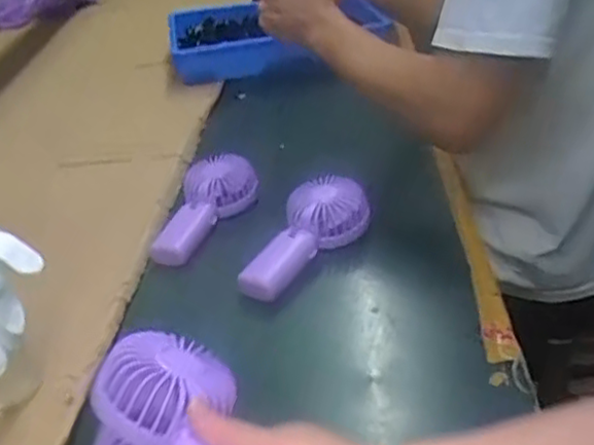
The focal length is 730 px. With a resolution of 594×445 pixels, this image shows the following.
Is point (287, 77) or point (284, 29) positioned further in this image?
point (287, 77)

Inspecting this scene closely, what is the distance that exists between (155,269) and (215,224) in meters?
0.091

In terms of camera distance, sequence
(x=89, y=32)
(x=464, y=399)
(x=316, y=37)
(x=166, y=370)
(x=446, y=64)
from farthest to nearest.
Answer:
(x=89, y=32) > (x=316, y=37) > (x=446, y=64) > (x=464, y=399) > (x=166, y=370)

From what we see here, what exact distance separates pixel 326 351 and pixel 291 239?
15.4cm

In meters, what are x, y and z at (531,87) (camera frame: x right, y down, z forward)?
(0.221, -0.127, 0.693)

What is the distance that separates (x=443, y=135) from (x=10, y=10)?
4.203 feet

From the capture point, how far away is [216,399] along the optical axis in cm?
43.9

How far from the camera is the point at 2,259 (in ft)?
1.738

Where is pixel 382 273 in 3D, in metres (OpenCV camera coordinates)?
(0.084, 0.051, 0.718)

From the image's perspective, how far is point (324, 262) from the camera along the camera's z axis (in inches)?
28.97

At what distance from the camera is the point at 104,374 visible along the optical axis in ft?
1.451

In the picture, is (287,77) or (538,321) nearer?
(538,321)

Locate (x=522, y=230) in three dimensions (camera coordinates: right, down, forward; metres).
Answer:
(0.253, 0.009, 0.828)

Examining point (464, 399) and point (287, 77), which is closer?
point (464, 399)

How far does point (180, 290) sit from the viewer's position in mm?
742

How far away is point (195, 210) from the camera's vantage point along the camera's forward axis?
0.817 m

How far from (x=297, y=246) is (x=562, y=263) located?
31.5 cm

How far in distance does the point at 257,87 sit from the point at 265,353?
2.048 feet

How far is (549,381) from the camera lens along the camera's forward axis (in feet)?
3.130

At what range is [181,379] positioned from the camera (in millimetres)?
443

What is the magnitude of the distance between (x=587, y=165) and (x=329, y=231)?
1.074 ft

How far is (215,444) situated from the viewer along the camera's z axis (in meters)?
0.402

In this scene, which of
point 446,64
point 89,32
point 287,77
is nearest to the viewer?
point 446,64
